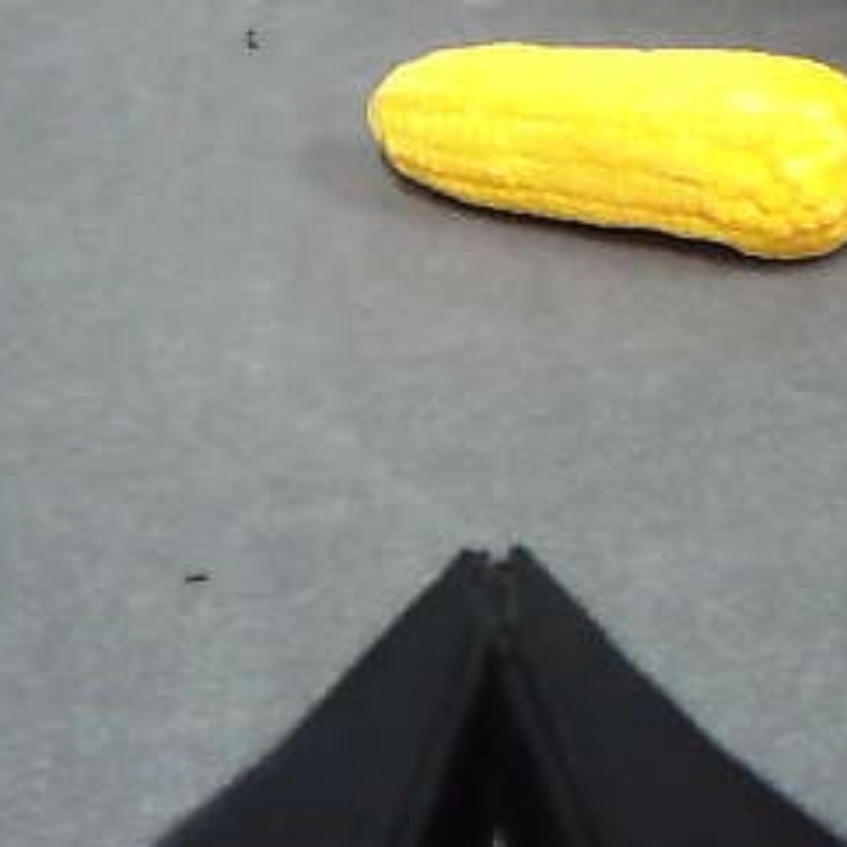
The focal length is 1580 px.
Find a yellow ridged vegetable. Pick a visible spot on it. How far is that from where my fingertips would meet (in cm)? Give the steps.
Where the fingertips would meet: at (504, 664), depth ≈ 12.3 cm
Yellow ridged vegetable: at (757, 155), depth ≈ 34.9 cm
Forward = object depth - fingertip depth = 34.9 - 12.3 = 22.6 cm
Right of the fingertips ≈ 5.8 cm
Down from the fingertips ≈ -5.8 cm
Straight-line distance = √(forward² + right² + down²) = √(22.6² + 5.8² + (-5.8)²) = 24.0 cm
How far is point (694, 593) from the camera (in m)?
0.288
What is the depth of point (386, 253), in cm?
39.6
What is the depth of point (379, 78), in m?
0.477
